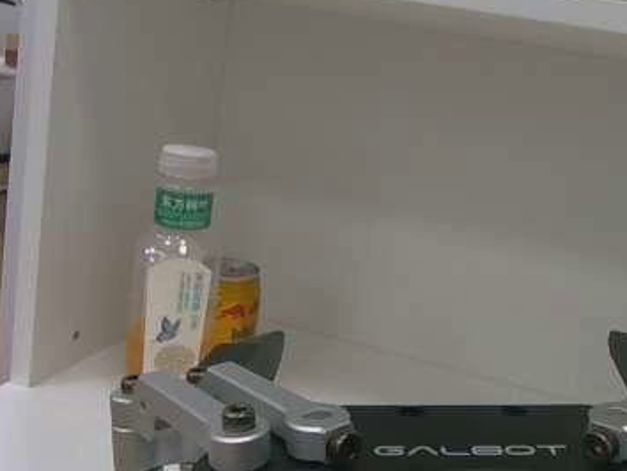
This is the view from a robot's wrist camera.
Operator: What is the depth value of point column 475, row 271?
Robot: ~26.3 in.
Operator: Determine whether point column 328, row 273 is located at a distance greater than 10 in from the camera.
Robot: Yes.
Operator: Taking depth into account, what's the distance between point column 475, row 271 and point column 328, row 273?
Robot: ~6.0 in.
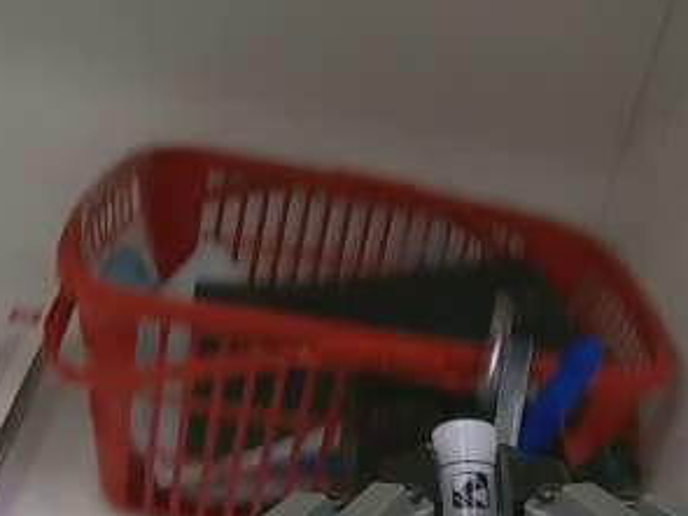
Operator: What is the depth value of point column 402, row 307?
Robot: ~17.6 in.
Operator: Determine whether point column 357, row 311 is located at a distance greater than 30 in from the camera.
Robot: No.
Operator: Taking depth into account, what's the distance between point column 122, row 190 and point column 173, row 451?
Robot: ~5.1 in.
